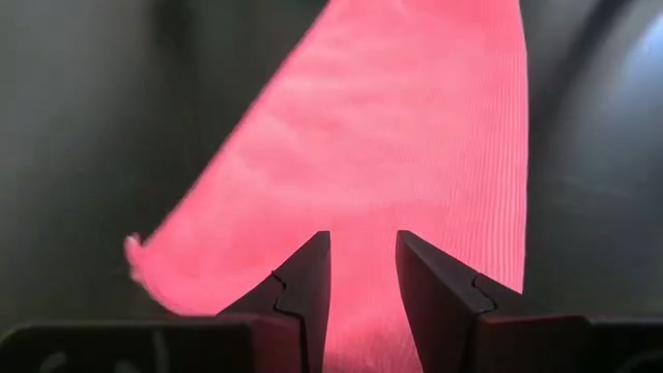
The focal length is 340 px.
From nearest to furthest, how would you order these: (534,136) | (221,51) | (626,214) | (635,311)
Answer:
1. (635,311)
2. (626,214)
3. (534,136)
4. (221,51)

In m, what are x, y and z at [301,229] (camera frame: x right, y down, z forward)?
(-0.015, 0.018, 0.155)

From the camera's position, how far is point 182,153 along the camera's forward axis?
182 millimetres

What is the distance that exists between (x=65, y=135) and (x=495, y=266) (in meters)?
0.235

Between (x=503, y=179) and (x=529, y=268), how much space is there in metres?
0.049

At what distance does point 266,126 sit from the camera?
0.636 ft

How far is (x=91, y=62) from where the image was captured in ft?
0.740

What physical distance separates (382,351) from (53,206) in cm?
16.6

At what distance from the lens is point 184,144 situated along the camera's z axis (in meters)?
0.185

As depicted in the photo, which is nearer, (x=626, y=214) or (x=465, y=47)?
(x=626, y=214)

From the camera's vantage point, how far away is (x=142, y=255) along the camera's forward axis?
0.480ft

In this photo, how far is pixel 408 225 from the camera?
0.517 ft

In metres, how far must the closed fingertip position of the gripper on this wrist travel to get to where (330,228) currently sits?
0.048

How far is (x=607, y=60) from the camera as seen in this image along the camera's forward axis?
0.817 ft

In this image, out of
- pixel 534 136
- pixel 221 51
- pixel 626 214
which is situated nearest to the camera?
pixel 626 214

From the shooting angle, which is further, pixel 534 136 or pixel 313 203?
pixel 534 136

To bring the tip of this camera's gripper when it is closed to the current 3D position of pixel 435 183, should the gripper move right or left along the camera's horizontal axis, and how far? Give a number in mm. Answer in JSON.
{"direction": "right", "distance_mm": 42}

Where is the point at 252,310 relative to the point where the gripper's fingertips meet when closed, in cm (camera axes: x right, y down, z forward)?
(-2.5, 0.2, -5.1)

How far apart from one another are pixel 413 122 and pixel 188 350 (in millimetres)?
183

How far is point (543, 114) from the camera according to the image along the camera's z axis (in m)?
0.210

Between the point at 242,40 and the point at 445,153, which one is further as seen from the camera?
the point at 242,40

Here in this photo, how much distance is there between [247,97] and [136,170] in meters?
0.077

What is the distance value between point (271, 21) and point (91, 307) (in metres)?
0.228

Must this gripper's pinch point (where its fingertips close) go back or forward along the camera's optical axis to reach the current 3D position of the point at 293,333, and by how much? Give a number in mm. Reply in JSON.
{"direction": "back", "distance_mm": 57}

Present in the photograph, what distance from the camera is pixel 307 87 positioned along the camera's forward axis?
8.47 inches

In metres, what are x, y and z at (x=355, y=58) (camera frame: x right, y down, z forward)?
(0.015, -0.092, 0.235)

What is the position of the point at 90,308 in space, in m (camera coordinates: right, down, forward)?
(-0.098, 0.047, 0.133)
